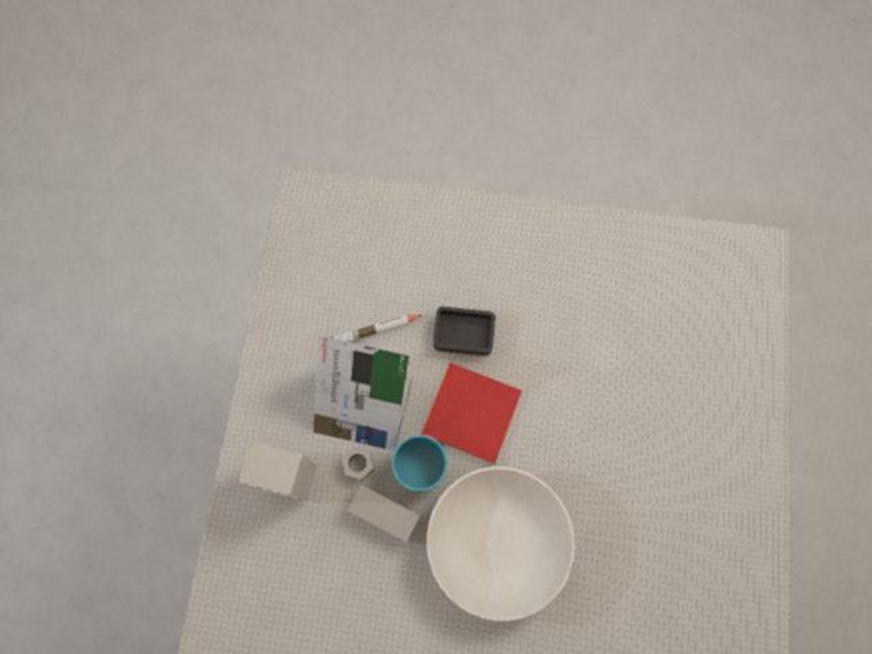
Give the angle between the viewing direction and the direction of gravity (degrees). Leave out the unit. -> 16
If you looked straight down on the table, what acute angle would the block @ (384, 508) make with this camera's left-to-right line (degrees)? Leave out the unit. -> 27
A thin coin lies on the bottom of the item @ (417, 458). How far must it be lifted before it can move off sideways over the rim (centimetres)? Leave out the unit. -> 4.5
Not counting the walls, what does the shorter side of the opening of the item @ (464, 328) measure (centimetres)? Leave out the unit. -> 4.9
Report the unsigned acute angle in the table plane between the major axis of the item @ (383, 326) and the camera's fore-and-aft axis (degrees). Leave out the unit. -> 71
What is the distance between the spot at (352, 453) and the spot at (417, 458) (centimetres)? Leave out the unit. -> 8.8
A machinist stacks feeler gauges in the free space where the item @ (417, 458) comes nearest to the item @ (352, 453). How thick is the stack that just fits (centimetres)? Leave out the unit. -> 2.7
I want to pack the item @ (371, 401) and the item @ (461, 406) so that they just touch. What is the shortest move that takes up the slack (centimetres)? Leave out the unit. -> 3.0
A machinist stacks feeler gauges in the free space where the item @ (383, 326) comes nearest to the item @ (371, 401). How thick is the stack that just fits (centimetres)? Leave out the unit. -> 1.9
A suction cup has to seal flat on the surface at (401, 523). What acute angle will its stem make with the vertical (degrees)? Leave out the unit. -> 0
